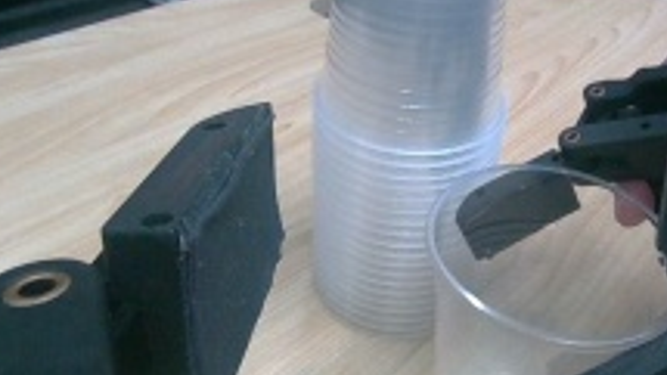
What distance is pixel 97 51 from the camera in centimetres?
46.1

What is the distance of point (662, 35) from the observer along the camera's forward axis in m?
0.505

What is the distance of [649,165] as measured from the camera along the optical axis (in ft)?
0.666

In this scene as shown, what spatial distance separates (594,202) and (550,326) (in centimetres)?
4.7

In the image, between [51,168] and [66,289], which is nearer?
[66,289]

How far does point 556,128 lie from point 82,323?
0.367 meters

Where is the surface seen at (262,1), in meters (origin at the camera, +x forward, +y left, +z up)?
(0.536, 0.056, 0.148)

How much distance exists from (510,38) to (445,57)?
0.316m

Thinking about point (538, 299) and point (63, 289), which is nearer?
point (63, 289)

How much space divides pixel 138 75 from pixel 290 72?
95 millimetres

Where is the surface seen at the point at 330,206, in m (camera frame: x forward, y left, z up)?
(0.247, 0.000, -0.006)

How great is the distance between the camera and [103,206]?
1.099ft

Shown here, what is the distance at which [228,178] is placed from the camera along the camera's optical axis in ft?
0.284

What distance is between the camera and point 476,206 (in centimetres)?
21.4

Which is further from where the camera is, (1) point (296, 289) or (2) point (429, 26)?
(1) point (296, 289)

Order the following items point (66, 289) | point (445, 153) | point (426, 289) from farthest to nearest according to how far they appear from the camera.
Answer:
point (426, 289)
point (445, 153)
point (66, 289)

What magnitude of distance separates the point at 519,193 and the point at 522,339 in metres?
0.060

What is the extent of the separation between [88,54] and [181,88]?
3.14 inches

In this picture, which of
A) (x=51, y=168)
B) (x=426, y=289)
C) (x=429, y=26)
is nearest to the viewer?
(x=429, y=26)

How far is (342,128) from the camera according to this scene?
0.224 m

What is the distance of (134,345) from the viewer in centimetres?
7.6

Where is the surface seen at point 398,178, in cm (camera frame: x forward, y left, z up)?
(22.3, -2.2, 0.3)

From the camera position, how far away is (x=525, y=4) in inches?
21.47
